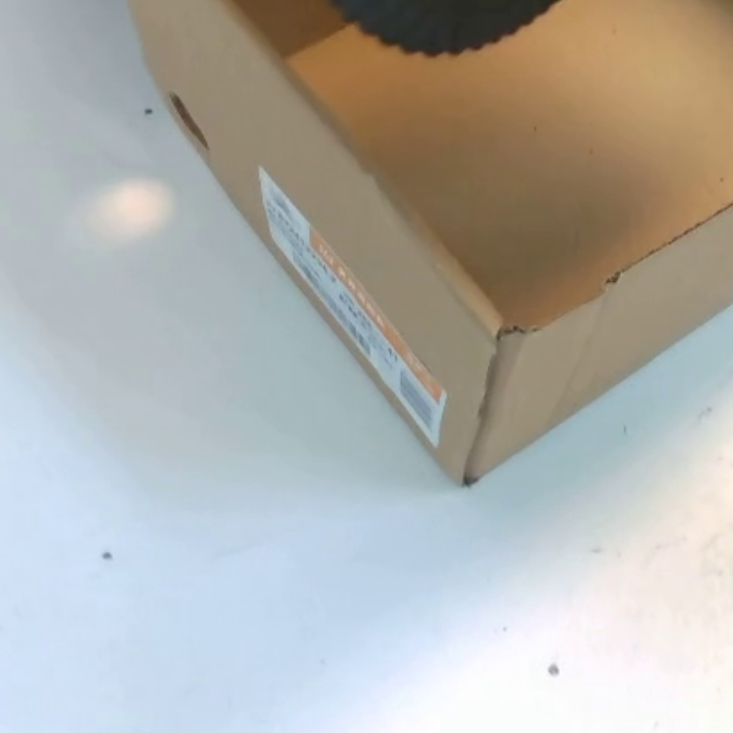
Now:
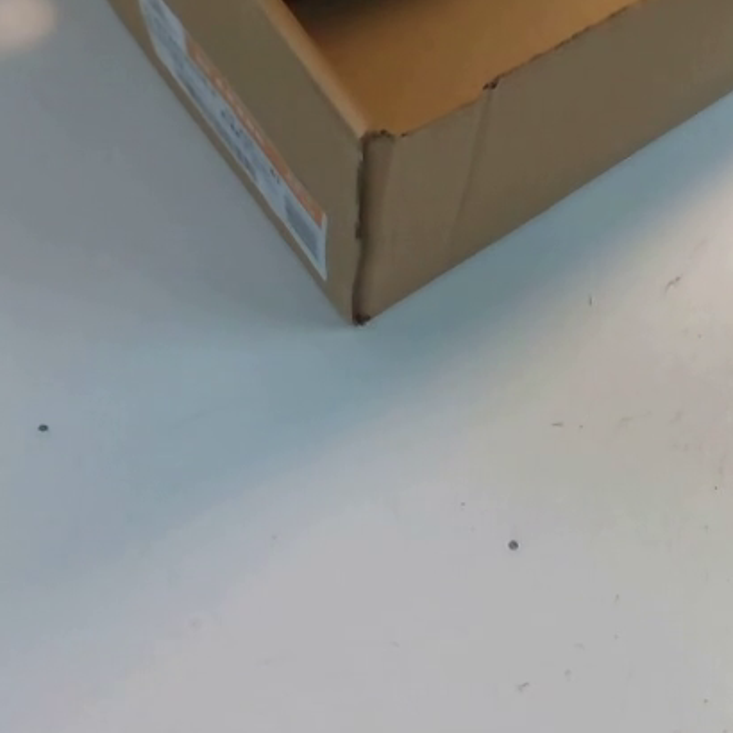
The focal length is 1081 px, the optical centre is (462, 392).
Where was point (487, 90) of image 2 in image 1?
[608, 284]
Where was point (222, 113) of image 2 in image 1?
[340, 296]
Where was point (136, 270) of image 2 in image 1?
[256, 441]
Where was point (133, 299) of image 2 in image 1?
[253, 468]
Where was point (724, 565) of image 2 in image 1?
out of view
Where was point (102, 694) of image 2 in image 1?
out of view
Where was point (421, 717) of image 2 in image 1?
out of view
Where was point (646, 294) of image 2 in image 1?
out of view
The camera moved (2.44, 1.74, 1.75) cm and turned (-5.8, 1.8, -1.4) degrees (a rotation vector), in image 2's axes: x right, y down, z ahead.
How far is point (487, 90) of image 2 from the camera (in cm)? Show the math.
Match in image 1: (608, 284)
Lens distortion: small
Without the rotation = (608, 284) rotated by (5.8, -1.8, 1.4) degrees = (579, 176)
Parallax in x = 579 − 487 = 92 px
Pixels from centre = 579 − 462 = 117 px
Depth = (focal length × move right − pixels from centre × move ahead) ÷ parallax = (1081 × 2.44 − 117 × 1.75) ÷ 92 = (2637.64 − 204.75) ÷ 92 = 2432.89 ÷ 92 = 26.4 cm
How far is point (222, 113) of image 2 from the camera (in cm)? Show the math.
Match in image 1: (340, 296)
Lens distortion: small
Without the rotation = (340, 296) rotated by (5.8, -1.8, 1.4) degrees = (307, 180)
Parallax in x = 307 − 222 = 85 px
Pixels from centre = 307 − 462 = -155 px
Depth = (focal length × move right − pixels from centre × move ahead) ÷ parallax = (1081 × 2.44 − (-155) × 1.75) ÷ 85 = (2637.64 − (-271.25)) ÷ 85 = 2908.89 ÷ 85 = 34.2 cm
